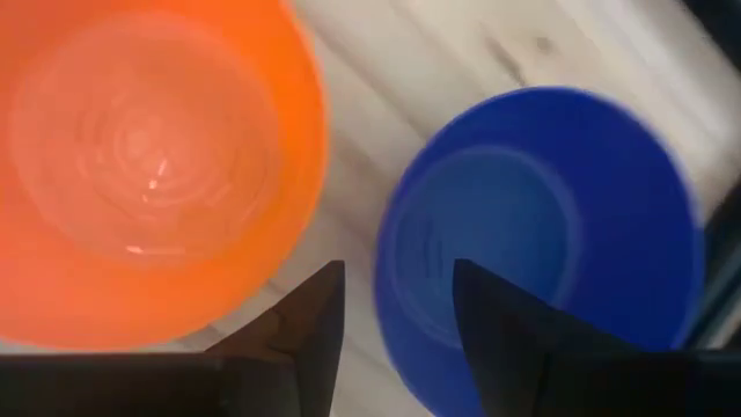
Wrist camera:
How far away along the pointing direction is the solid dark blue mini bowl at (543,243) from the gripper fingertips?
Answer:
5.7 cm.
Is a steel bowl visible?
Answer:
No.
